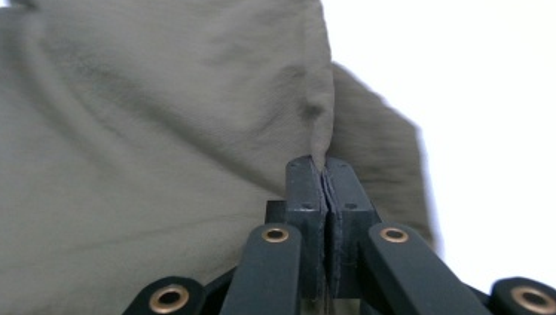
Prompt: How far apart, point to point, are the point at 393,3 and the olive-green garment near 158,132?
(1) 2 inches
(2) 4 inches
(3) 7 inches
Response: 3

Prompt: Is the point at 489,275 nearer to the camera than the point at 159,151, or the other way round?
(1) the point at 489,275
(2) the point at 159,151
Response: 1

Prompt: How far is the olive-green garment near 158,132 from where the picture was taken?
(1) 12 inches
(2) 4 inches
(3) 7 inches
Response: 3

Prompt: How far from the camera would you say the point at 158,67 is?
(1) 7 inches
(2) 12 inches
(3) 20 inches
Response: 1

Prompt: So how far away from us is the point at 535,247 in this picture?
(1) 5 inches
(2) 4 inches
(3) 8 inches
(4) 12 inches
Response: 1

Prompt: Is the point at 529,74 more remote from the camera than the point at 393,3?
(1) No
(2) Yes
Response: 1

